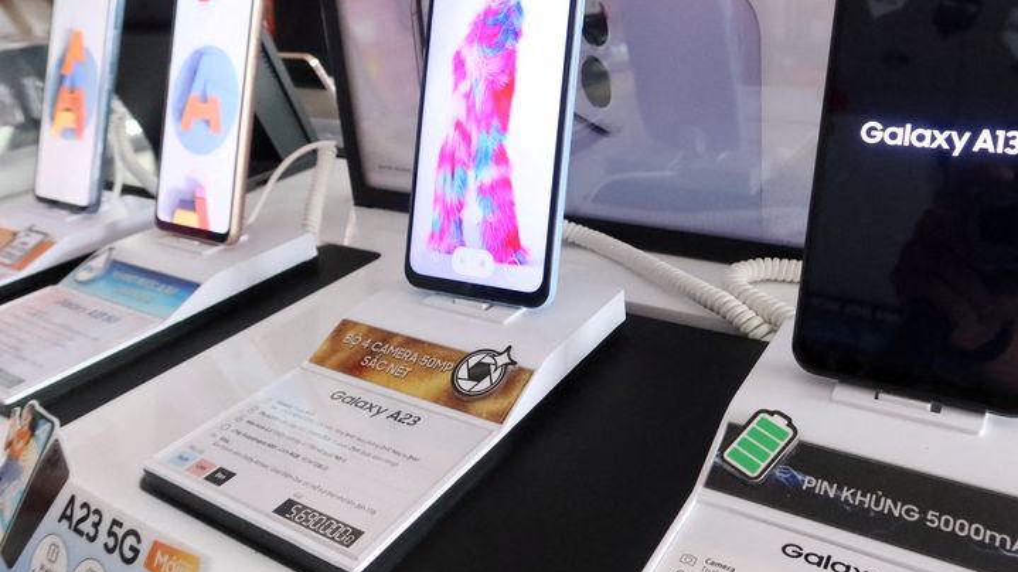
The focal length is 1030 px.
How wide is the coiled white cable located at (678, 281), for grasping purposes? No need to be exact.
9 millimeters.
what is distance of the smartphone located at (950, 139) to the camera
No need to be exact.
325 millimeters.
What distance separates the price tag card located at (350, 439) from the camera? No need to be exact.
363 millimeters.
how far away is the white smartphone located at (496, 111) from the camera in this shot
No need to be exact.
416 millimeters.
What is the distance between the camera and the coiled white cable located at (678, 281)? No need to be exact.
467 millimeters.
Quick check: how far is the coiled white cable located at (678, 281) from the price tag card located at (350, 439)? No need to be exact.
171 millimeters.
